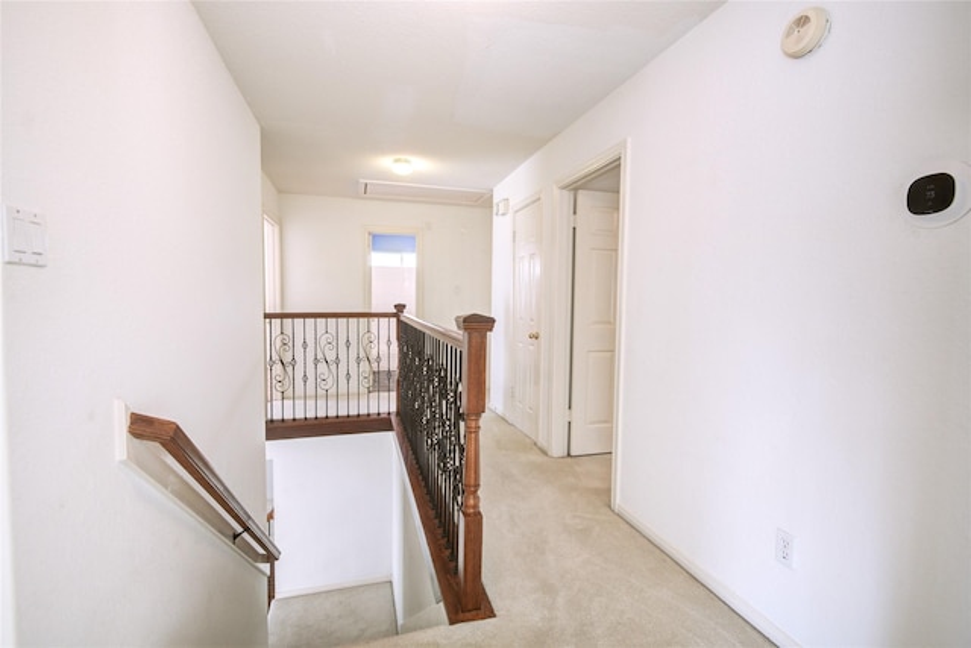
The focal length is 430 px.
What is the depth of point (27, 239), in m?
0.88
